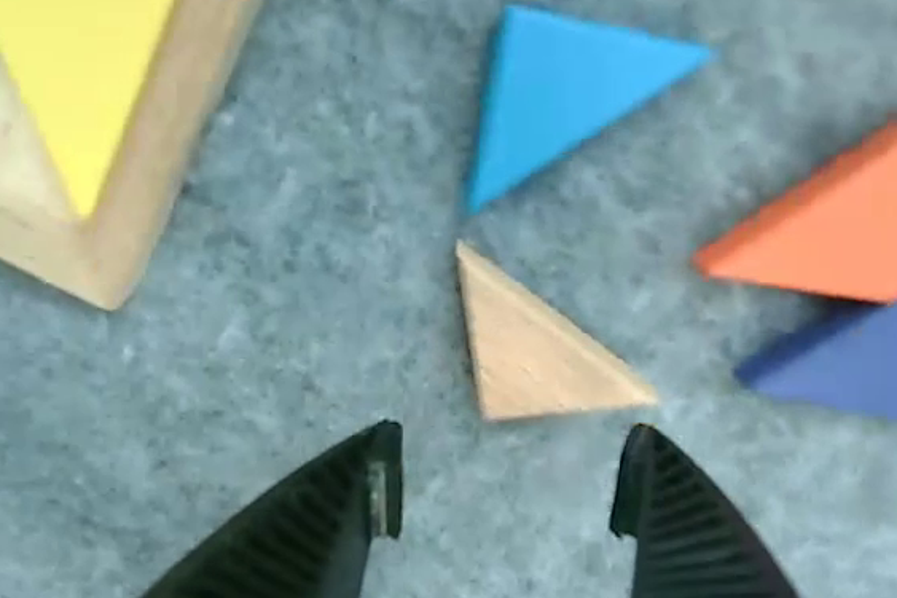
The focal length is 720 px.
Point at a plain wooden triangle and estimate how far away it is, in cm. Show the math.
Location: (540, 356)
Edge pixels: (484, 418), (562, 315)
Span in pixels = √((562 - 484)² + (418 - 315)²) = 129 px
Physical span ≈ 2.5 cm
Depth = focal length · physical span / span in pixels = 720 · 2.5 / 129 = 14.0 cm
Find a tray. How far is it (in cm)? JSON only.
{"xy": [174, 141], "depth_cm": 12.0}
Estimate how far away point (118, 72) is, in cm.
11.5
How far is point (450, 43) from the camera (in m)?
0.12
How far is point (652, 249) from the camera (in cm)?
13.3
